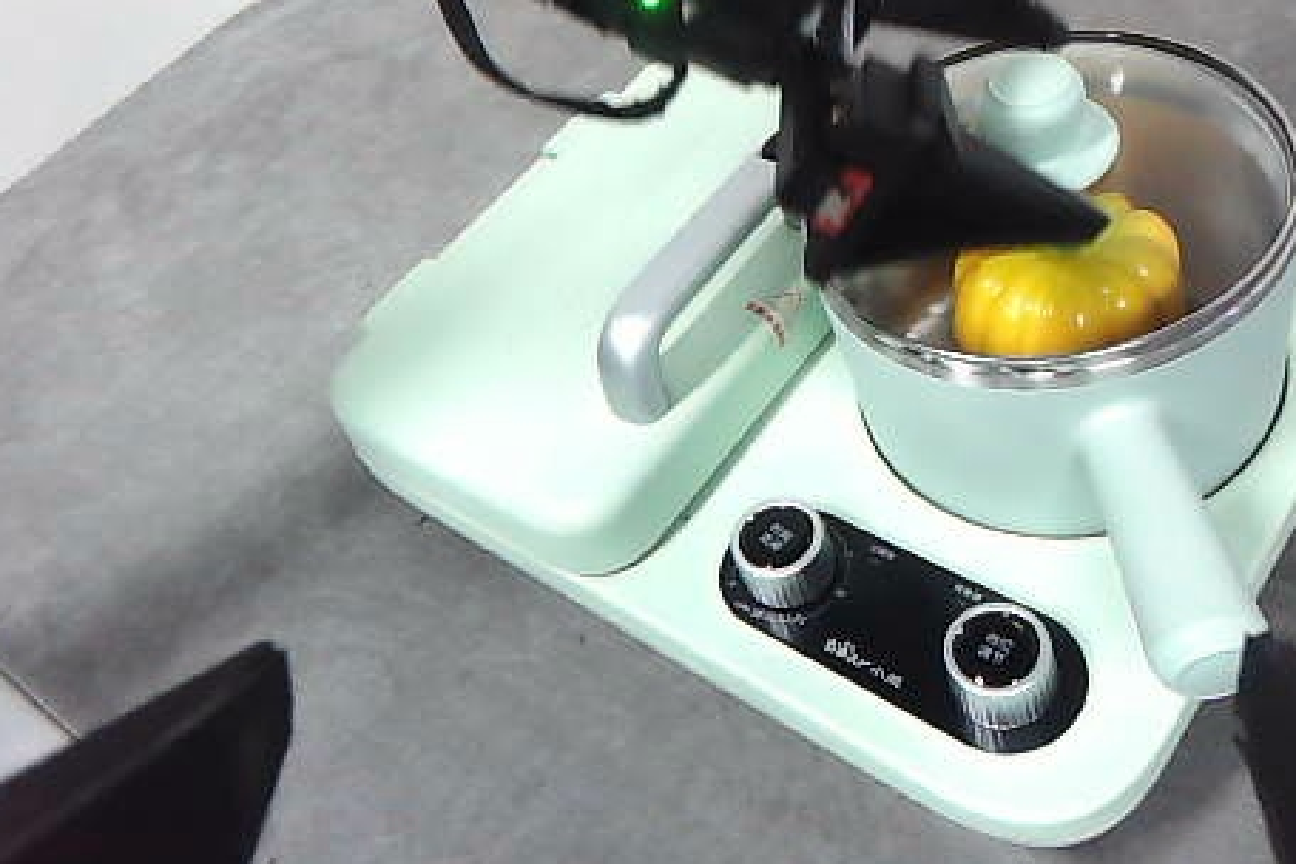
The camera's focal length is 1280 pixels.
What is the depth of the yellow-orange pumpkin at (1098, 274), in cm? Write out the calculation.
Physical size ≈ 8.3 cm
Endpoints: (954, 336), (1178, 240)
Size in pixels = √((1178 − 954)² + (336 − 240)²) = 244 px
Depth = focal length × physical size / size in pixels = 1280 × 8.3 / 244 = 43.5 cm
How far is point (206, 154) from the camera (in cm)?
83.1
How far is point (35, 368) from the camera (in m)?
0.73
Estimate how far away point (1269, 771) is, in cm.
11.4
